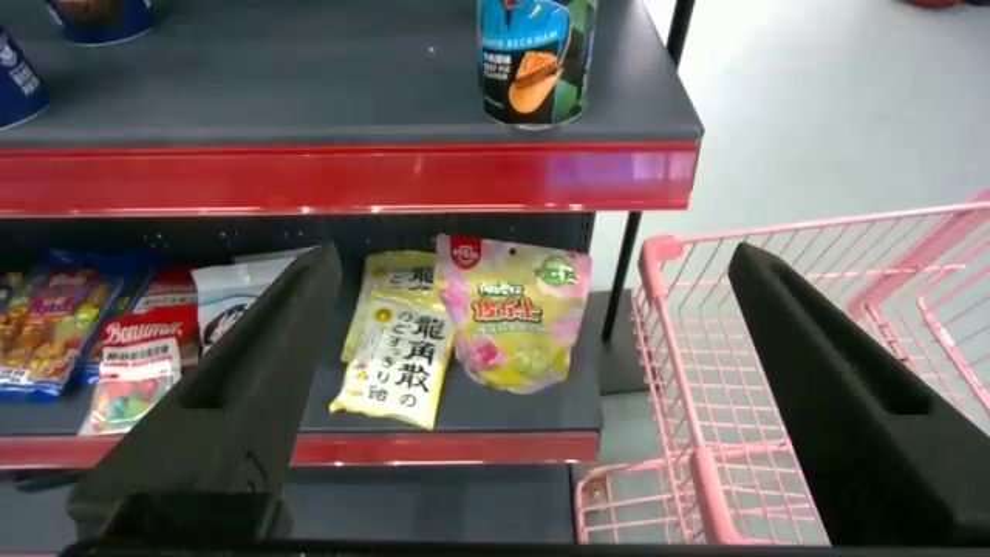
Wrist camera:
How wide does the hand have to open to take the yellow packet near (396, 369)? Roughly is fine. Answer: 11 cm.
